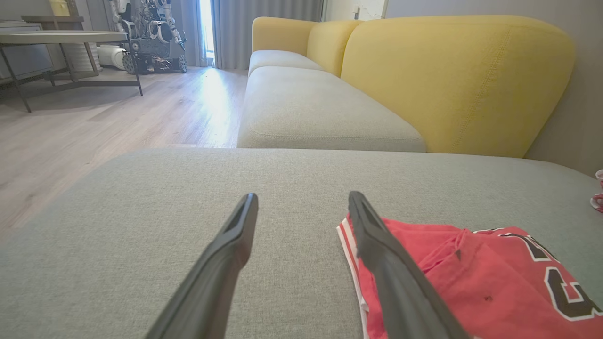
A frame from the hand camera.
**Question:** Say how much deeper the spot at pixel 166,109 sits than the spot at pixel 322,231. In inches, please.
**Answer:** 56.0 inches

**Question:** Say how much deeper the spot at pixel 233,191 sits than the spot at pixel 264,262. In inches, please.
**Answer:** 3.5 inches

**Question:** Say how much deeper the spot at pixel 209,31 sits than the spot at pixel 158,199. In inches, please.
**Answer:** 113.2 inches

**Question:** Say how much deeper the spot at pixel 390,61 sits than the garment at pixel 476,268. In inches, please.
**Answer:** 31.6 inches

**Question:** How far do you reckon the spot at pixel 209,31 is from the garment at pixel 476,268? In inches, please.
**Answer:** 155.2 inches

